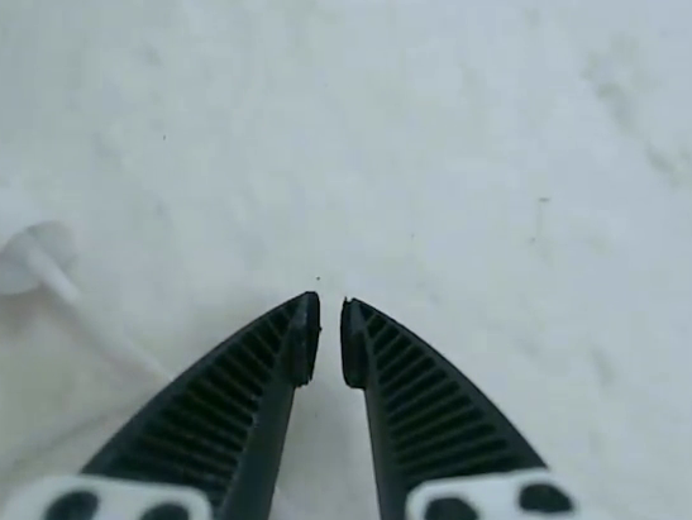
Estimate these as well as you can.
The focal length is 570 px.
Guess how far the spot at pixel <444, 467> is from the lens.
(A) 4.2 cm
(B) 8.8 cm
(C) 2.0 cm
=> (B)
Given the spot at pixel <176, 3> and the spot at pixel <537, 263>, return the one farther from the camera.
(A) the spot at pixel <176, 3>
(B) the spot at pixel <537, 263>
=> (A)
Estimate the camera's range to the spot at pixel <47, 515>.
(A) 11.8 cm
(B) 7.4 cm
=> (B)
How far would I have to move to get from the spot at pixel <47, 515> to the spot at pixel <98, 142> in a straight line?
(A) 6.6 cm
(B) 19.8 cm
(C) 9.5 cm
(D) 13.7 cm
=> (D)
